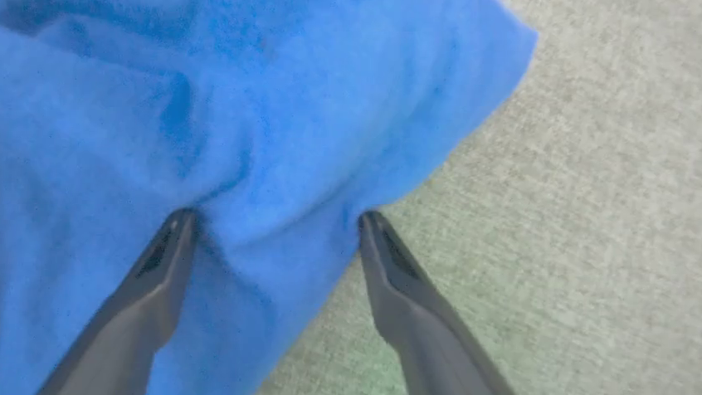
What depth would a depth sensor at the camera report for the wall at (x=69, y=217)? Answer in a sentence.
This image doesn't seem to have a wall in it.
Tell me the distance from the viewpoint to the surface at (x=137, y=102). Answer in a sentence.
It's roughly 8.3 centimeters from the lens.
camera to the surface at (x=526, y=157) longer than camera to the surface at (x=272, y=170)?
Yep
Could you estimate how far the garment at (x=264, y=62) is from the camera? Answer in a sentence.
It's roughly 8.9 centimeters from the lens.
